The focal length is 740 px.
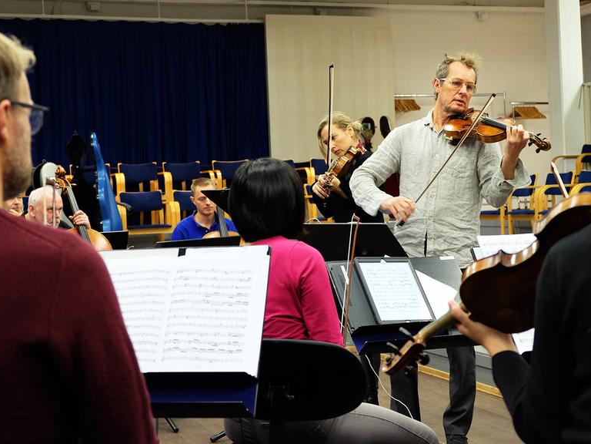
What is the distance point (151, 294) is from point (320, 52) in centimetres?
1135

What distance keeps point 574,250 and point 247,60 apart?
469 inches

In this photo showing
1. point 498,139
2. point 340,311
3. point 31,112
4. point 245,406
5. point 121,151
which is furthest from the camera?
point 121,151

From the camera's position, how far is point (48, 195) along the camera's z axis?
13.6 ft

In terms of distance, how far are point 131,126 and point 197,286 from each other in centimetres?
1080

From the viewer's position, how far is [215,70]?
12.5m

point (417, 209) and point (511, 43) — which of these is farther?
point (511, 43)

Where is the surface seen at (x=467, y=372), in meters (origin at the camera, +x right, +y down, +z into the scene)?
(0.65, 0.57, 2.79)

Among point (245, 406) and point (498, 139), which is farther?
point (498, 139)

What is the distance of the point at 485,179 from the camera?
3.01m

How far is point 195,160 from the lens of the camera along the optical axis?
1245 centimetres

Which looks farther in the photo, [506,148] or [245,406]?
[506,148]

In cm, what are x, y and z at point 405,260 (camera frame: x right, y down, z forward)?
(39, 14, 263)

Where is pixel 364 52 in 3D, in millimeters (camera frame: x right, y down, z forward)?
(1192, -2923, 12852)

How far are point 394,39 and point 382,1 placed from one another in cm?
71

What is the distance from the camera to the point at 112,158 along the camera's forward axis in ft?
39.4

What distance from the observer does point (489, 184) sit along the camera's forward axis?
2.95 m

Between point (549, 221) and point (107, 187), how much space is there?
622cm

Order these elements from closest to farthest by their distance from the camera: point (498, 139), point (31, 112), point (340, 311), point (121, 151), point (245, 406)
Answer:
point (31, 112) → point (245, 406) → point (340, 311) → point (498, 139) → point (121, 151)

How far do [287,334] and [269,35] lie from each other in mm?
11033

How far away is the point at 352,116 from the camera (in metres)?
12.8

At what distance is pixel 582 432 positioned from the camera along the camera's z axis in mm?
1127

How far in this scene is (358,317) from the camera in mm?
2409
